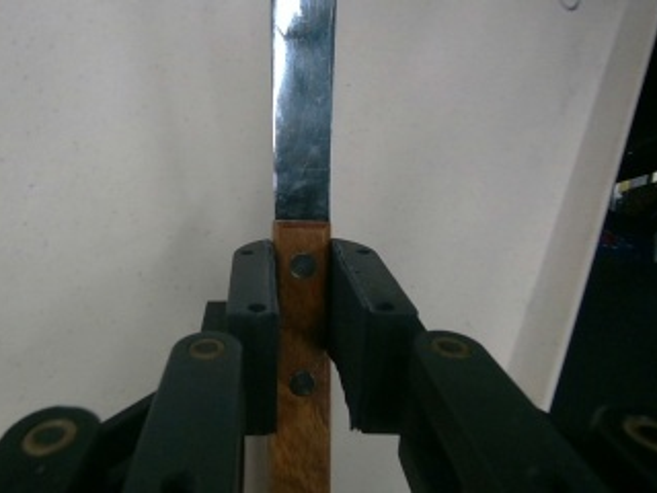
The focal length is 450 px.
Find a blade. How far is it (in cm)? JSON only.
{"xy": [302, 35], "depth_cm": 8.9}
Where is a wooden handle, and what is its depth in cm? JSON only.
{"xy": [298, 446], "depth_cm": 9.4}
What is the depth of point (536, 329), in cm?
16.1
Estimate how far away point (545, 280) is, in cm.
16.9
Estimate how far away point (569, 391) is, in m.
0.173
